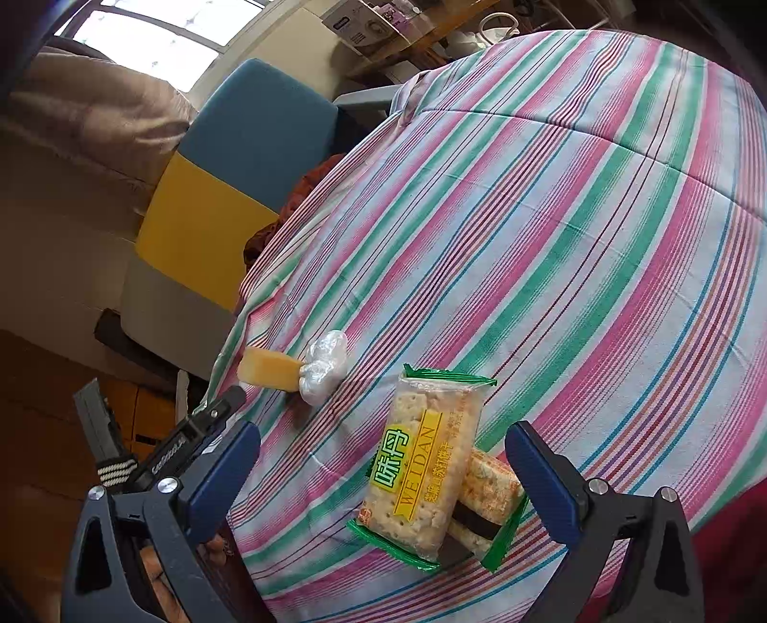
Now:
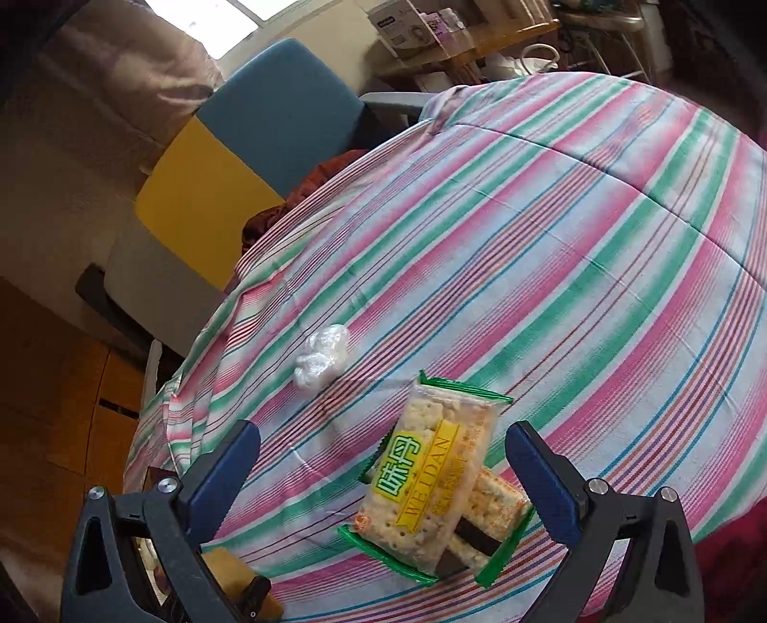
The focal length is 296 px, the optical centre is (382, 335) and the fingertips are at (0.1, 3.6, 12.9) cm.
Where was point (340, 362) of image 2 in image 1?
[340, 366]
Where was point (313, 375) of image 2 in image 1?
[315, 382]
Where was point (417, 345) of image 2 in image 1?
[408, 338]
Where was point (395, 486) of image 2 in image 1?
[389, 477]
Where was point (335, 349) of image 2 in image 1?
[333, 355]
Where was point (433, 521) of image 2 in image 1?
[427, 509]
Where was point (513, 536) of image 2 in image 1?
[512, 519]
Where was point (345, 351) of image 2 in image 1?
[344, 355]
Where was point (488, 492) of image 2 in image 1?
[482, 476]
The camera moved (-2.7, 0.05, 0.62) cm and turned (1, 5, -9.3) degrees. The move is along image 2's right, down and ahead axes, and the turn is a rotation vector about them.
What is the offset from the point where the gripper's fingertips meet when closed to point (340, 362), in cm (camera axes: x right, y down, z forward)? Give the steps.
Same point in image 1: (340, 366)
Lens distortion: small
Without the rotation = (340, 366) rotated by (-1, -5, 9.3) degrees = (308, 362)
Shift in x = 308 - 340 = -32 px
Pixels from centre = 308 - 382 = -74 px
Depth = (focal length × move right - pixels from centre × move ahead) / shift = (296 × (-2.7) - (-74) × 0.62) / (-32) = (-799.2 - (-45.88)) / (-32) = -753.32 / (-32) = 23.5 cm
Right of the camera = (x - centre x) × depth / focal length = (340 - 382) × 23.5 / 296 = -3.3 cm
Down from the camera = (y - centre y) × depth / focal length = (362 - 335) × 23.5 / 296 = 2.1 cm
From the fingertips = (right, down, depth) - fingertips = (-3.3, 2.1, 23.5) - (0.1, 3.6, 12.9) = (-3.4, -1.5, 10.6) cm
Would closing now pinch that exact spot? no
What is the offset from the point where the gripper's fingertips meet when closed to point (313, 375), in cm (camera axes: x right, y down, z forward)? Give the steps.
Same point in image 1: (315, 382)
Lens distortion: small
Without the rotation = (315, 382) rotated by (-1, -5, 9.3) degrees = (280, 375)
Shift in x = 280 - 313 = -33 px
Pixels from centre = 280 - 382 = -102 px
Depth = (focal length × move right - pixels from centre × move ahead) / shift = (296 × (-2.7) - (-102) × 0.62) / (-33) = (-799.2 - (-63.24)) / (-33) = -735.96 / (-33) = 22.3 cm
Right of the camera = (x - centre x) × depth / focal length = (313 - 382) × 22.3 / 296 = -5.2 cm
Down from the camera = (y - centre y) × depth / focal length = (375 - 335) × 22.3 / 296 = 3.0 cm
From the fingertips = (right, down, depth) - fingertips = (-5.2, 3.0, 22.3) - (0.1, 3.6, 12.9) = (-5.3, -0.6, 9.4) cm
Would closing now pinch that exact spot? no
